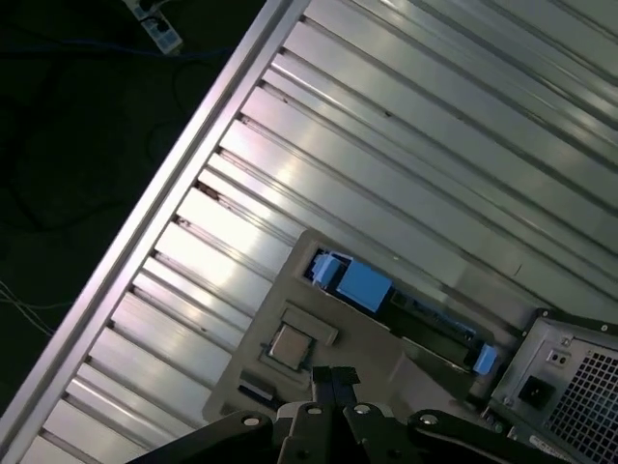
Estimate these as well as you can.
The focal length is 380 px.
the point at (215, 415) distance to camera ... 35.6 cm
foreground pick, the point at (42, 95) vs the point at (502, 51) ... The point at (502, 51)
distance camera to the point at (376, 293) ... 21.9 cm
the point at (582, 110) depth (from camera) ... 39.5 cm
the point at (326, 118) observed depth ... 38.7 cm
